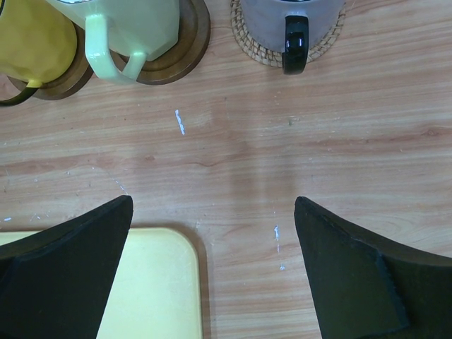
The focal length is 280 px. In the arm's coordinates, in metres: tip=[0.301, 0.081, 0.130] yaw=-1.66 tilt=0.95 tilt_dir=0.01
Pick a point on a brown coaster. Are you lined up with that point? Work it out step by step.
Brown coaster: at (63, 81)
Going straight down, the gripper lands at: (233, 196)
Error right in the image ~ -0.175 m
Error up in the image ~ 0.117 m
Image right, in the arm's axes = (cos(yaw), sin(yaw)) = (cos(-1.66), sin(-1.66)) = (-0.089, -0.996)
Image up, in the arm's axes = (-sin(yaw), cos(yaw)) = (0.996, -0.089)
Move = error right * image right + error up * image up = -0.175 * (-0.089, -0.996) + 0.117 * (0.996, -0.089) = (0.132, 0.164) m
Target = tip + move = (0.301, 0.081) + (0.132, 0.164) = (0.433, 0.245) m
Length of the move = sqrt(0.132**2 + 0.164**2) = 0.211 m
Lined up (within 0.02 m)? 0.211 >= 0.02, so no
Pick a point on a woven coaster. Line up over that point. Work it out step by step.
Woven coaster: at (258, 49)
Going straight down, the gripper lands at: (233, 196)
Error right in the image ~ 0.025 m
Error up in the image ~ 0.140 m
Image right, in the arm's axes = (cos(yaw), sin(yaw)) = (cos(-1.66), sin(-1.66)) = (-0.089, -0.996)
Image up, in the arm's axes = (-sin(yaw), cos(yaw)) = (0.996, -0.089)
Move = error right * image right + error up * image up = 0.025 * (-0.089, -0.996) + 0.140 * (0.996, -0.089) = (0.137, -0.037) m
Target = tip + move = (0.301, 0.081) + (0.137, -0.037) = (0.438, 0.044) m
Length of the move = sqrt(0.137**2 + (-0.037)**2) = 0.142 m
Lined up already (within 0.02 m)? 0.142 >= 0.02, so no
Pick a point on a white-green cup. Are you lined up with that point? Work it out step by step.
White-green cup: at (134, 28)
Going straight down, the gripper lands at: (233, 196)
Error right in the image ~ -0.064 m
Error up in the image ~ 0.124 m
Image right, in the arm's axes = (cos(yaw), sin(yaw)) = (cos(-1.66), sin(-1.66)) = (-0.089, -0.996)
Image up, in the arm's axes = (-sin(yaw), cos(yaw)) = (0.996, -0.089)
Move = error right * image right + error up * image up = -0.064 * (-0.089, -0.996) + 0.124 * (0.996, -0.089) = (0.129, 0.053) m
Target = tip + move = (0.301, 0.081) + (0.129, 0.053) = (0.430, 0.134) m
Length of the move = sqrt(0.129**2 + 0.053**2) = 0.139 m
Lined up (within 0.02 m)? 0.139 >= 0.02, so no
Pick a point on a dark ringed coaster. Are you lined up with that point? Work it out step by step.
Dark ringed coaster: at (187, 42)
Going straight down, the gripper lands at: (233, 196)
Error right in the image ~ -0.043 m
Error up in the image ~ 0.149 m
Image right, in the arm's axes = (cos(yaw), sin(yaw)) = (cos(-1.66), sin(-1.66)) = (-0.089, -0.996)
Image up, in the arm's axes = (-sin(yaw), cos(yaw)) = (0.996, -0.089)
Move = error right * image right + error up * image up = -0.043 * (-0.089, -0.996) + 0.149 * (0.996, -0.089) = (0.152, 0.030) m
Target = tip + move = (0.301, 0.081) + (0.152, 0.030) = (0.453, 0.111) m
Length of the move = sqrt(0.152**2 + 0.030**2) = 0.155 m
Lined up (within 0.02 m)? 0.155 >= 0.02, so no
